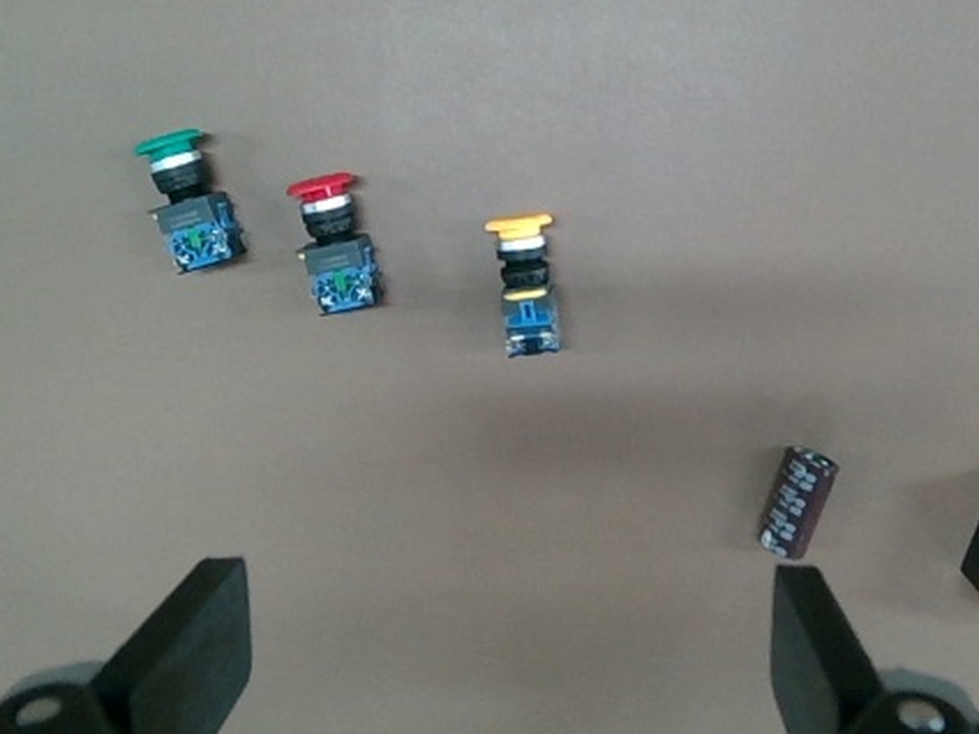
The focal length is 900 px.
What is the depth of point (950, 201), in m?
0.53
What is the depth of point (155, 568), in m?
0.57
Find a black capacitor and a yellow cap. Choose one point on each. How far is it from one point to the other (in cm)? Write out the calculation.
Black capacitor: at (806, 476), depth: about 53.0 cm
Yellow cap: at (529, 225), depth: about 50.6 cm
Difference across the image: about 22.0 cm
Depth difference = 53.0 - 50.6 = 2.4 cm
Total distance = sqrt(difference across the image^2 + depth difference^2) = sqrt(22.0^2 + 2.4^2) = 22.1 cm
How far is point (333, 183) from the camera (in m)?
0.51
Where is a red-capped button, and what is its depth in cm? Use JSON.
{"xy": [308, 190], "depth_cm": 50.2}
